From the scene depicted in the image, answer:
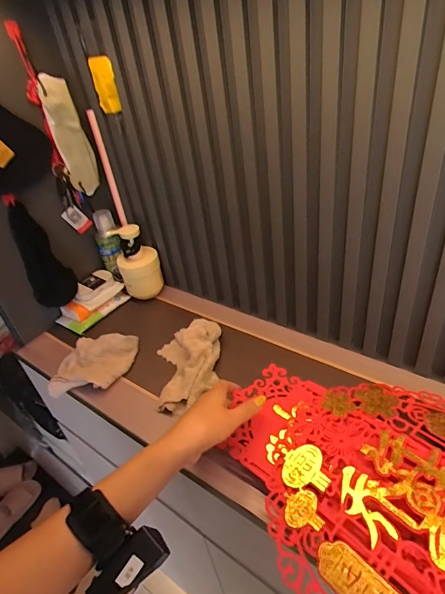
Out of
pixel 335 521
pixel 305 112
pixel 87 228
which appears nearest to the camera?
pixel 335 521

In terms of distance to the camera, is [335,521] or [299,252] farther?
[299,252]

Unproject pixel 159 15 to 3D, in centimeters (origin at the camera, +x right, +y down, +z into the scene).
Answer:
(-7.7, -34.4, 47.6)

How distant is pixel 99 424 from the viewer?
0.881m

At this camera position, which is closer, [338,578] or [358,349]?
[338,578]

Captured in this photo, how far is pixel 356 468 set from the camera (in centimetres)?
41.3

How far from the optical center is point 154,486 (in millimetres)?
381

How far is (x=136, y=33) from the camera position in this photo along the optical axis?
1.671 feet

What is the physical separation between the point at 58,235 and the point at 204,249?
0.259 metres

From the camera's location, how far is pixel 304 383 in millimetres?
519

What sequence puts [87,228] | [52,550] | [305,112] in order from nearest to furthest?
[52,550]
[305,112]
[87,228]

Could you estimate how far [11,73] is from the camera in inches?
21.81

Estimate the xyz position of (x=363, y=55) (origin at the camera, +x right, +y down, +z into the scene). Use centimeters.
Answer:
(13.7, -23.4, 37.7)

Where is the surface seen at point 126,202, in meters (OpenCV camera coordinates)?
(-0.180, -0.177, 0.729)

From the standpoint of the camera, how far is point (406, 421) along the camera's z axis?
0.465m

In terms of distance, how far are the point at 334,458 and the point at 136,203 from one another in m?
0.538

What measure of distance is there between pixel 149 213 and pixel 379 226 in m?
0.417

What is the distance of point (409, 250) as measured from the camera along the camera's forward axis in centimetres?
45.4

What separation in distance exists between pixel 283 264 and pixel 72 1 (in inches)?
18.76

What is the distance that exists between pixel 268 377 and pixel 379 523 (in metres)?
0.208

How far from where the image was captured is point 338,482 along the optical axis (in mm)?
407

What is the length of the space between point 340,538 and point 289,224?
36.9cm
